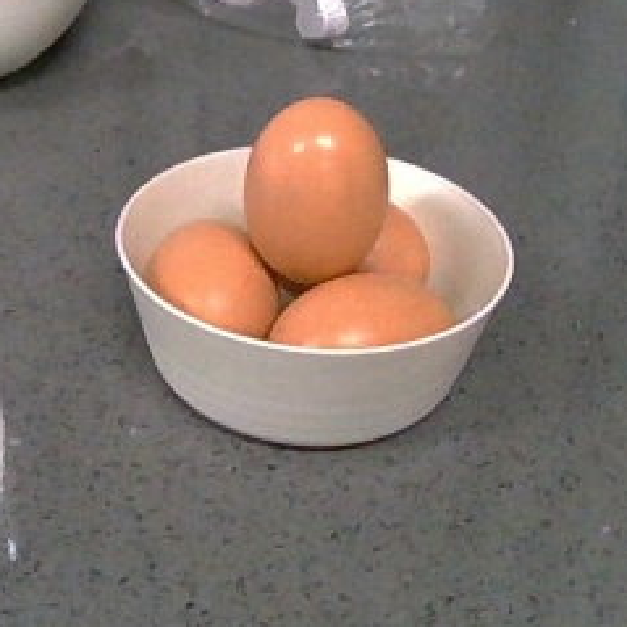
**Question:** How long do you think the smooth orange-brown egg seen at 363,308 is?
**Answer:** 4.7 centimeters.

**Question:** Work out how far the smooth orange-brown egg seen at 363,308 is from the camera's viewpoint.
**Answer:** 28.9 centimeters.

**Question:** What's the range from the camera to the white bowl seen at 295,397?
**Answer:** 28.2 centimeters.

